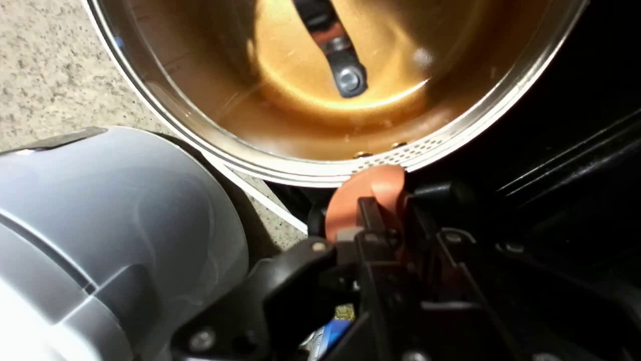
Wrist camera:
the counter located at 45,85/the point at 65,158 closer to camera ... The point at 65,158
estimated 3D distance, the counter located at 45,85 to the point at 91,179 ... 22.3 cm
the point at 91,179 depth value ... 28.5 cm
